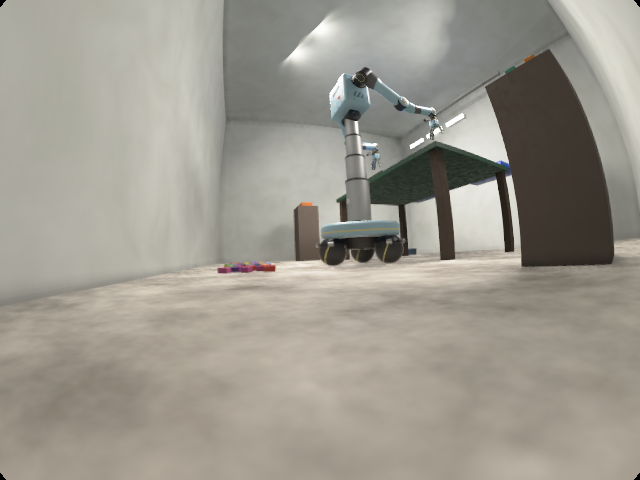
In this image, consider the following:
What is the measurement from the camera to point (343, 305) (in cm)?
32.8

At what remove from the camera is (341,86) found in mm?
1494

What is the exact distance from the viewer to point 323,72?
2733mm

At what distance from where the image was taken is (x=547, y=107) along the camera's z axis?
0.375 m

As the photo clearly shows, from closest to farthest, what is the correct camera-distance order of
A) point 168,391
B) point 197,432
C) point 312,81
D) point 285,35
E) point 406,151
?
point 197,432
point 168,391
point 285,35
point 312,81
point 406,151

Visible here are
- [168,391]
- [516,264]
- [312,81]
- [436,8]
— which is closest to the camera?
[168,391]

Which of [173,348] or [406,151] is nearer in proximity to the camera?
[173,348]

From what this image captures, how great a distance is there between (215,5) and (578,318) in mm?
2540

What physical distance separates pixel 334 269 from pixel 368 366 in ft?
3.313

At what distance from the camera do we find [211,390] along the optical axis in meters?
0.103

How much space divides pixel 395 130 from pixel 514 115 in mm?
4466

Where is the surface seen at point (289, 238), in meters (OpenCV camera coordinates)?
(-0.507, -0.025, 3.944)

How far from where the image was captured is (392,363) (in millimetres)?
135

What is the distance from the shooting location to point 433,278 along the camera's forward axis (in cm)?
53.9

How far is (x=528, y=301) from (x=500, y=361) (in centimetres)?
17.7

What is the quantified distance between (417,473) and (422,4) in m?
3.051

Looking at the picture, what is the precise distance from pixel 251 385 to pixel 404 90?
4.066 meters

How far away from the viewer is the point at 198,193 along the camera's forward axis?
6.250 feet

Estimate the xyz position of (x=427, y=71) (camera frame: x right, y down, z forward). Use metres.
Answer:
(1.525, -2.390, 2.549)

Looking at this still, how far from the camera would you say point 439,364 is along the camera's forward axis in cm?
12.2

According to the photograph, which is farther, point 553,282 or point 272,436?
point 553,282

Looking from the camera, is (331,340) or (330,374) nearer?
(330,374)

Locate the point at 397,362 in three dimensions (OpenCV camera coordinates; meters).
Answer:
(0.051, 0.080, 0.136)
